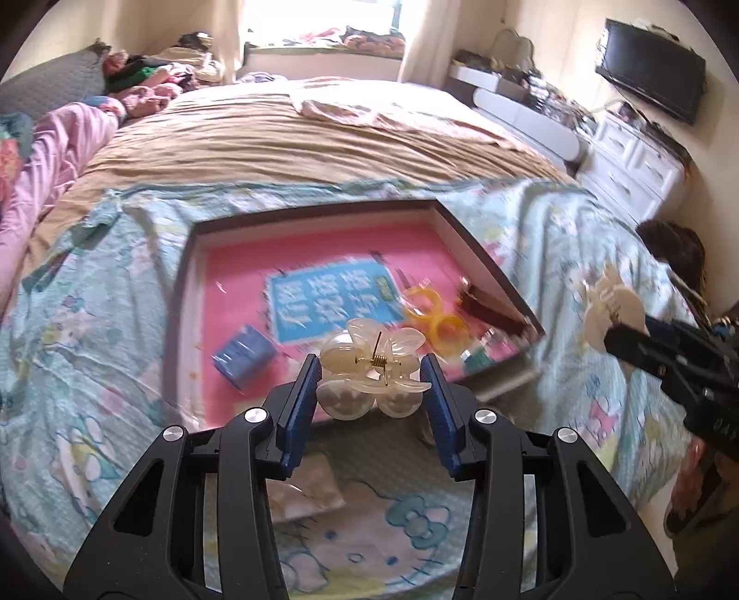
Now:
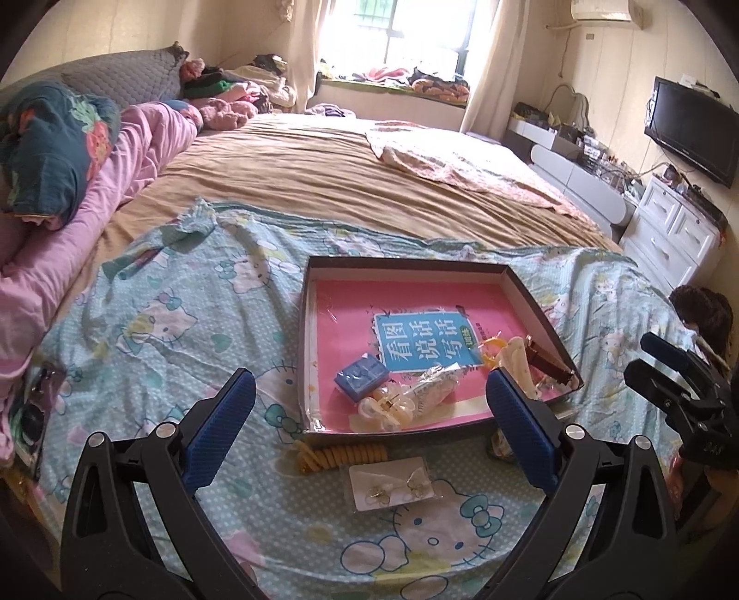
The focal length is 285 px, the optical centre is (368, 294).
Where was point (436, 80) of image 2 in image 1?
[370, 35]
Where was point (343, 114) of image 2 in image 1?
[272, 79]
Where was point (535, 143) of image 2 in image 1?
[477, 87]
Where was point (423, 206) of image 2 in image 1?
[342, 151]
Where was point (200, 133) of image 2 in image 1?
[122, 124]
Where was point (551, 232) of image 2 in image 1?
[493, 165]
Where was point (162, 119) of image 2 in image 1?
[77, 118]
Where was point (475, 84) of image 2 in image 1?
[411, 36]
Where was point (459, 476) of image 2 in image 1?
[381, 473]
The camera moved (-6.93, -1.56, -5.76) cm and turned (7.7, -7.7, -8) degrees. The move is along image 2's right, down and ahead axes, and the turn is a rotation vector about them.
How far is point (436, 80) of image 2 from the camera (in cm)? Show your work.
In image 1: (370, 35)
Lens distortion: too large to triangulate
Estimated depth ~ 215.2 cm
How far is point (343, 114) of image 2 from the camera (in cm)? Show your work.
In image 1: (272, 79)
Lens distortion: too large to triangulate
Estimated depth ~ 212.5 cm
